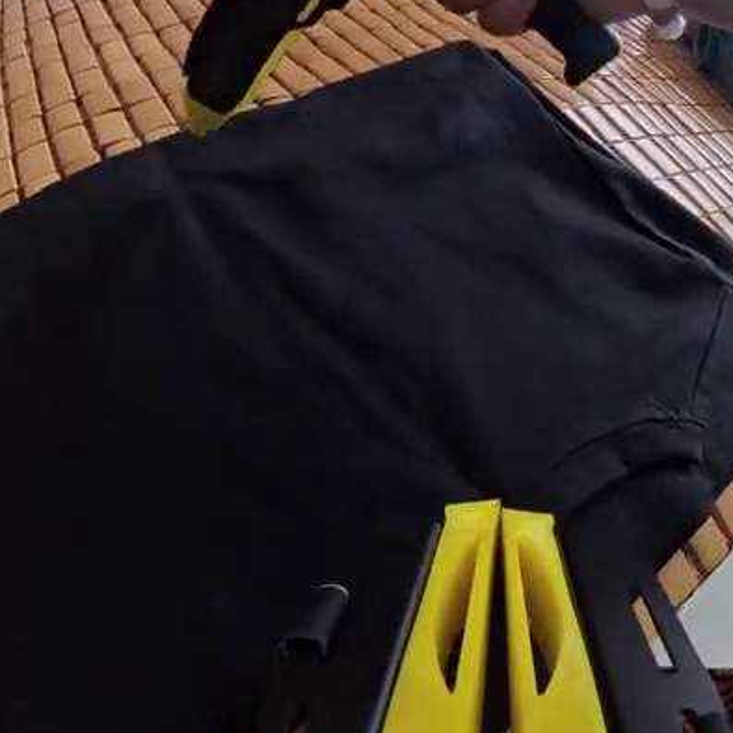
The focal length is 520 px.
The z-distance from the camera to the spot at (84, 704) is 14 cm.
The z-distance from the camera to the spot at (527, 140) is 32 cm.
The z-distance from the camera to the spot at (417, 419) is 20 cm.
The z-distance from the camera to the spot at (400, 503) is 18 cm.
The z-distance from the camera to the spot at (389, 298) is 23 cm.
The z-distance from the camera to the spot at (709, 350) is 24 cm.
